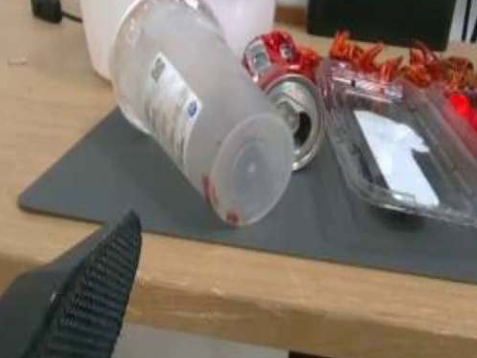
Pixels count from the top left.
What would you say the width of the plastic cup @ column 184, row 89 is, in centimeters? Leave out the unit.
7

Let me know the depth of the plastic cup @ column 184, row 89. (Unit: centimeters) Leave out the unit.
26

